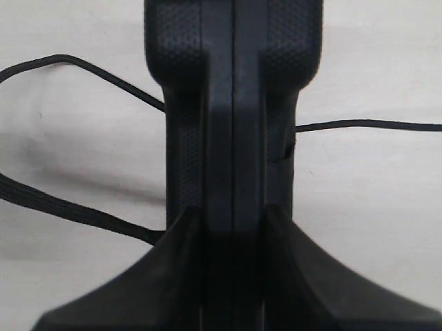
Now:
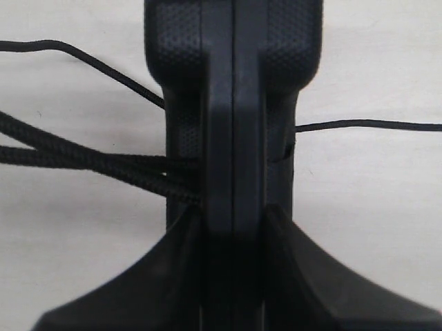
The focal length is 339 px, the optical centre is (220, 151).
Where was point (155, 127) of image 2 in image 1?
[155, 127]
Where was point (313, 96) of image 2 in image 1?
[314, 96]
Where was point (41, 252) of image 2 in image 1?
[40, 252]
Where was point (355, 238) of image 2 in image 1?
[356, 239]
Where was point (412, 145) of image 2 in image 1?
[413, 145]
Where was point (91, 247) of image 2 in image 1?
[91, 248]
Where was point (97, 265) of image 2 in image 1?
[97, 266]
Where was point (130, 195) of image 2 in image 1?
[130, 196]
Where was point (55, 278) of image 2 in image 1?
[55, 279]
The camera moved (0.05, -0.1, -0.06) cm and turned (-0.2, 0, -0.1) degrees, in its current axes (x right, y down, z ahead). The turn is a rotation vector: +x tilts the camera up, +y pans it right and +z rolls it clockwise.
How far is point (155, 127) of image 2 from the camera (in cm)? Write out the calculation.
Same point in image 1: (155, 127)
Lens distortion: small
Corrected for the turn = (155, 127) rotated by (0.2, 0, 0.1) degrees = (155, 126)
Disparity in y = 126 - 127 = -1 px, too small to triangulate
Estimated depth ~ 32.1 cm
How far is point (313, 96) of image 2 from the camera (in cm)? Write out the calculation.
Same point in image 1: (314, 96)
Lens distortion: small
Corrected for the turn = (314, 96) rotated by (0.2, 0, 0.1) degrees = (314, 95)
Disparity in x = 314 - 313 = 1 px, too small to triangulate
Estimated depth ~ 31.9 cm
